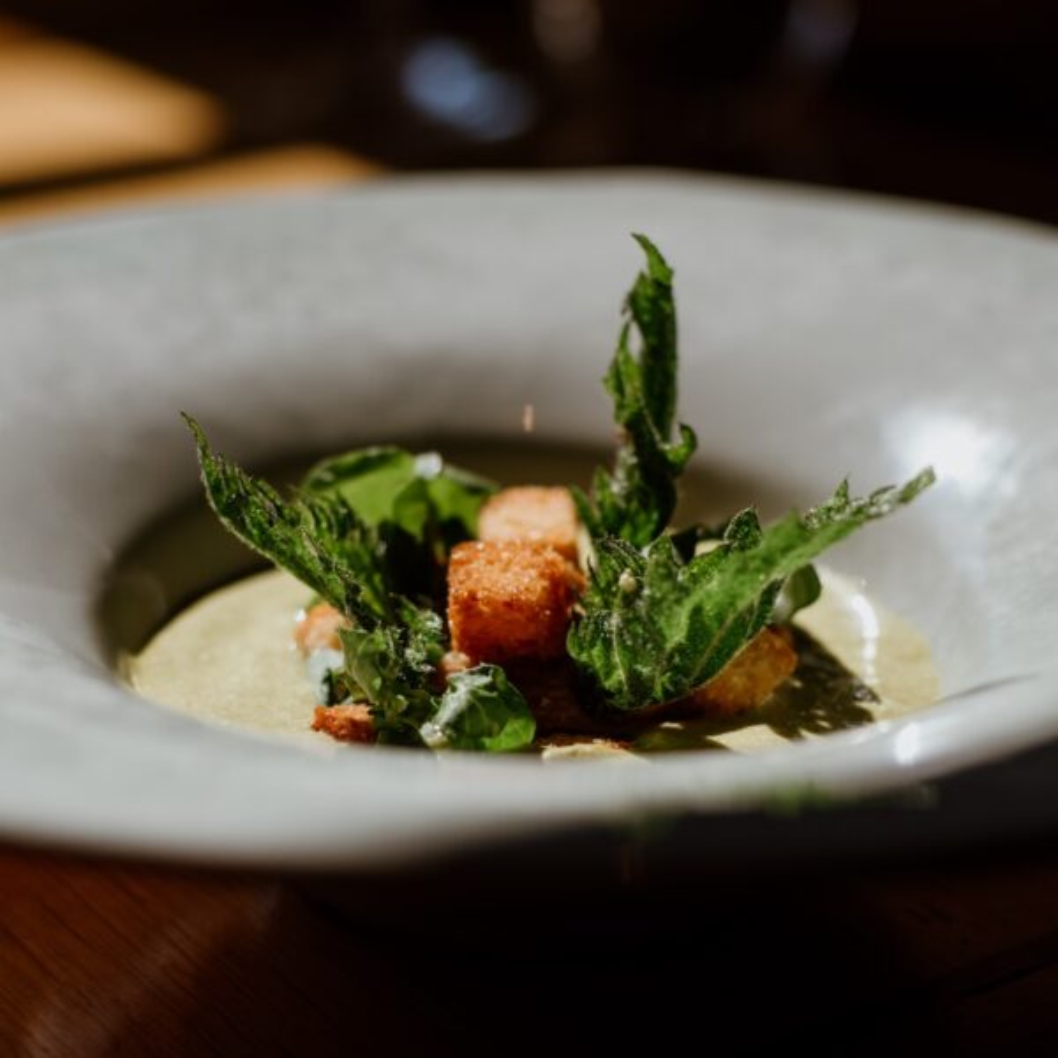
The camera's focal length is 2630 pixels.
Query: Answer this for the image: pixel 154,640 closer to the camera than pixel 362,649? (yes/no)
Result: No
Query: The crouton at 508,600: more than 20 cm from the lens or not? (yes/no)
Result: Yes
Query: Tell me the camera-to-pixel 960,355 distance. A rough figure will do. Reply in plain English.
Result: That's 37 cm.
